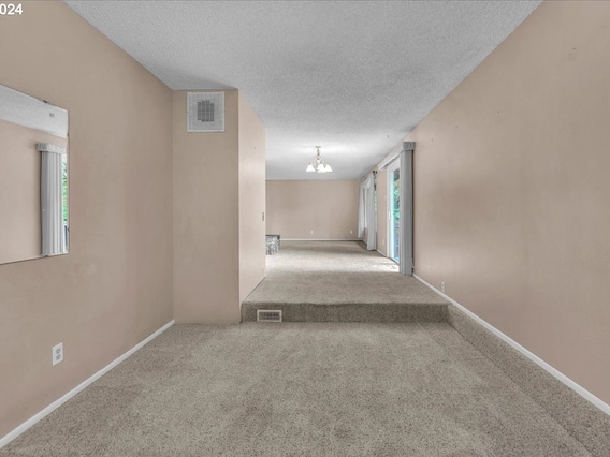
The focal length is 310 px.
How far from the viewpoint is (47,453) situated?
61.9 inches

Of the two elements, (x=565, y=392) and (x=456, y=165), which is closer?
(x=565, y=392)

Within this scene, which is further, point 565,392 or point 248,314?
point 248,314

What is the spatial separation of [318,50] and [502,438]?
114 inches

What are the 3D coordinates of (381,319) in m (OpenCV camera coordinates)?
(0.86, 1.01, 3.41)

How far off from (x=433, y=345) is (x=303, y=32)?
2.81m

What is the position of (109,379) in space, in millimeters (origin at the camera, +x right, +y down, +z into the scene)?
(-1410, 1090, 2287)

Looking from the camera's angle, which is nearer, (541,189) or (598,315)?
(598,315)

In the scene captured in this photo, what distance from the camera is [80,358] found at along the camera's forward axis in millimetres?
2157

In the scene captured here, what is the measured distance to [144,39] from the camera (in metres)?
2.43

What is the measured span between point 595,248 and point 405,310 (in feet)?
6.82

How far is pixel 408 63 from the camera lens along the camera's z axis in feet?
9.01

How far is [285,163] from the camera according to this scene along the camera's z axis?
26.9ft

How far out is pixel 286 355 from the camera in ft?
8.58

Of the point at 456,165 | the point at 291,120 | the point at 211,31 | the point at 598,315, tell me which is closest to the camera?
the point at 598,315

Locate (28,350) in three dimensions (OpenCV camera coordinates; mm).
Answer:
(-1540, 681, 1787)

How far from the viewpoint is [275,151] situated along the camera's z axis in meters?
6.68

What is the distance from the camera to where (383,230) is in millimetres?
7831

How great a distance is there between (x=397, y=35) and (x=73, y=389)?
11.1ft

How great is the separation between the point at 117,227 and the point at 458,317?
3.22m

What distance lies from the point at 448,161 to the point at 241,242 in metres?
2.56

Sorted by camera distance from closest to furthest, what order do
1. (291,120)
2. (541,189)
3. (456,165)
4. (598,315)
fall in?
(598,315)
(541,189)
(456,165)
(291,120)

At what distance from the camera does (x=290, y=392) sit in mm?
2052
